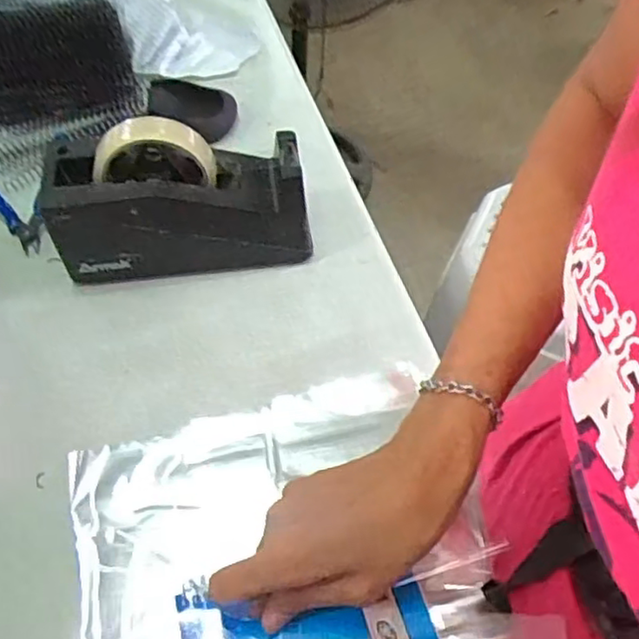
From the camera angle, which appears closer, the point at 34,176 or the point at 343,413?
the point at 343,413

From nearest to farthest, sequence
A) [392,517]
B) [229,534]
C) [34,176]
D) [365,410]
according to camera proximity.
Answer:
[392,517]
[229,534]
[365,410]
[34,176]

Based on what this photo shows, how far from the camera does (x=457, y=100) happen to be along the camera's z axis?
176.1cm

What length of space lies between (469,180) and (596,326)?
1499mm

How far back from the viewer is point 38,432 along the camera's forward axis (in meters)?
0.456

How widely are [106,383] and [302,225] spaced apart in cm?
19.4

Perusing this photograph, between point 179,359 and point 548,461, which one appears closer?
point 548,461

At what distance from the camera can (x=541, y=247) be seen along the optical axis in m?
0.327

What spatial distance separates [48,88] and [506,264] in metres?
0.503

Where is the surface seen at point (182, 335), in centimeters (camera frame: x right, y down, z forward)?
(-10.7, 1.3, 50.7)

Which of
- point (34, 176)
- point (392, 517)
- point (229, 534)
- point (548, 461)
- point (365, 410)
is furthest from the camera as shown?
point (34, 176)

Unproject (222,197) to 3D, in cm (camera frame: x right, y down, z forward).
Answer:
(-7.4, -9.3, 49.4)

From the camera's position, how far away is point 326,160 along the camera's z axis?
1.997ft

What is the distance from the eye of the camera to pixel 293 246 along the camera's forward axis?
1.736ft

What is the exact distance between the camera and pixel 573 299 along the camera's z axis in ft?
0.761

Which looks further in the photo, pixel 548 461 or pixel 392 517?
pixel 548 461

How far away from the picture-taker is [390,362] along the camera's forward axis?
0.496 meters

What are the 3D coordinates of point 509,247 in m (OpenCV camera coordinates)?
(0.099, -0.038, 0.337)

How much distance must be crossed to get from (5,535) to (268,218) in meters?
0.286

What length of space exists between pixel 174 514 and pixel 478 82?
5.471 ft

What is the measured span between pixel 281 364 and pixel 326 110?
1279 millimetres

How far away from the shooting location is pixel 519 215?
0.338 m

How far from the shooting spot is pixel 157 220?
48.2 cm
